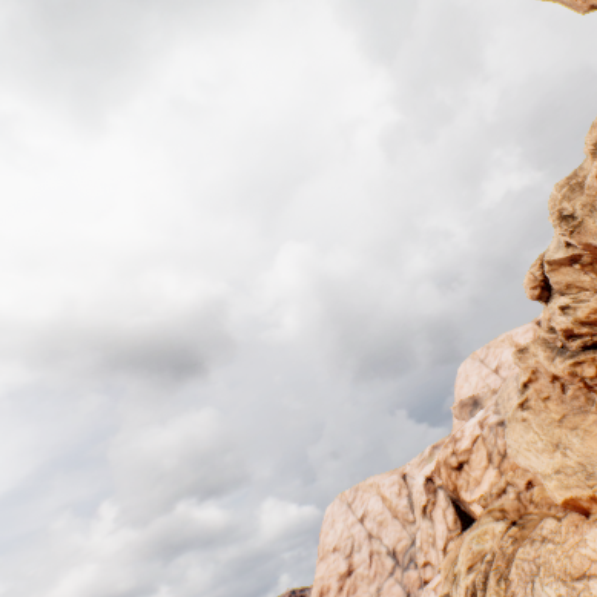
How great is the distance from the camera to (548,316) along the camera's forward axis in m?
42.1

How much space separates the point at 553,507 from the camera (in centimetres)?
5402

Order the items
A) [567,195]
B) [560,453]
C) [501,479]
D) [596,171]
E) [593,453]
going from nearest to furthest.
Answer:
[596,171]
[567,195]
[593,453]
[560,453]
[501,479]

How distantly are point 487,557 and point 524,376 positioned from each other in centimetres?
1871

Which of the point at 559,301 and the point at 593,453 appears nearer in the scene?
the point at 559,301

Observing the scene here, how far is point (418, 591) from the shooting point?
86527 millimetres

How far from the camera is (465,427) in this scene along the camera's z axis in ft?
240

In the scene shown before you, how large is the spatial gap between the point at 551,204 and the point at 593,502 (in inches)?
1161

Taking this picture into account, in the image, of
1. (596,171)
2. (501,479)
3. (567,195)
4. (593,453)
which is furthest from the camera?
(501,479)

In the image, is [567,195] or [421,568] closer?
[567,195]

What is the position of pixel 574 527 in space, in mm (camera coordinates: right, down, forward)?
(26019, 20702, 46906)

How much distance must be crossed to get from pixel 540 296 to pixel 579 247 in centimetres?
1160

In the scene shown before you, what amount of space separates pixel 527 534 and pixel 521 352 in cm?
1850

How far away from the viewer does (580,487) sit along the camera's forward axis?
4478 cm

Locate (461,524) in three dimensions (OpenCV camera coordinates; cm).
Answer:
(2357, 3085, 7277)

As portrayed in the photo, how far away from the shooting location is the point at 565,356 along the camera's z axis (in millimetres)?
40804

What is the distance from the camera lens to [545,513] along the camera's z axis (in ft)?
178

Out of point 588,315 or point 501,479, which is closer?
point 588,315

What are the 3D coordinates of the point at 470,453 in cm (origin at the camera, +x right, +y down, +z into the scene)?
(2474, 2101, 7095)

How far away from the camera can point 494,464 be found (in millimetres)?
66722

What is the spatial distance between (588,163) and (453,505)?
193 ft

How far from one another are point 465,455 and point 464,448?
82 centimetres

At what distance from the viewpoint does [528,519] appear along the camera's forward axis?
2144 inches
